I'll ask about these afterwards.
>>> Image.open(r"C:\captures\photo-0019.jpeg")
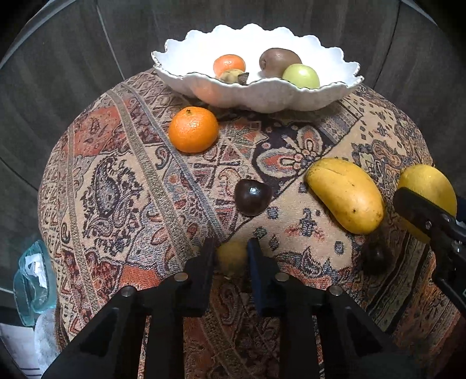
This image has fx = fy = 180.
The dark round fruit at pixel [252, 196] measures 27 mm across.
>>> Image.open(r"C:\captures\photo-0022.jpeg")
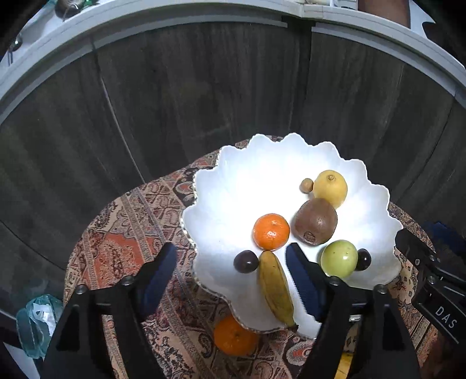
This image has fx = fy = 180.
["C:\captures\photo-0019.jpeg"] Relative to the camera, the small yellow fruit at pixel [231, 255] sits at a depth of 108 mm.
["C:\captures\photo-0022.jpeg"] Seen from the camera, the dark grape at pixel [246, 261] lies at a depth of 189 mm.
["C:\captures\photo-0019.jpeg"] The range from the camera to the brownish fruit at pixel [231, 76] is 132 mm.
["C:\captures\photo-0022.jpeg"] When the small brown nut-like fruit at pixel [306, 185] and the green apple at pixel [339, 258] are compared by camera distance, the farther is the small brown nut-like fruit.
